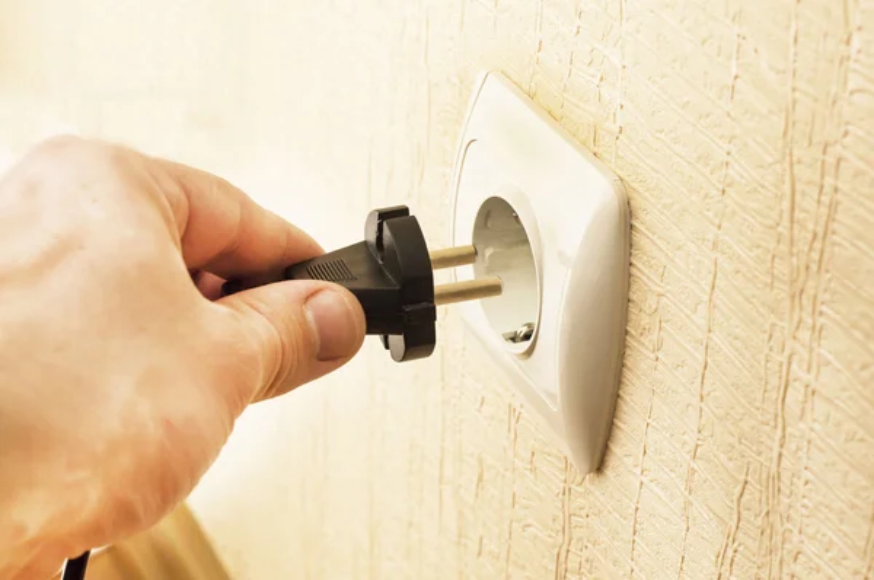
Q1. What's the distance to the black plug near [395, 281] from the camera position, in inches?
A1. approximately 12.6 inches

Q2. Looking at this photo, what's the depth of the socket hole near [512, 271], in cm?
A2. approximately 37.0 centimeters

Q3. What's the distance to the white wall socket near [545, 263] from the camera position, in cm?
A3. approximately 33.4 centimeters

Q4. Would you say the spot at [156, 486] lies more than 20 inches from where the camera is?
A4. no

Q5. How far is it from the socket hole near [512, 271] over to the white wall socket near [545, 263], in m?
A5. approximately 0.036 meters

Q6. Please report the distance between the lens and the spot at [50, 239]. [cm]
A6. approximately 28.4 centimeters

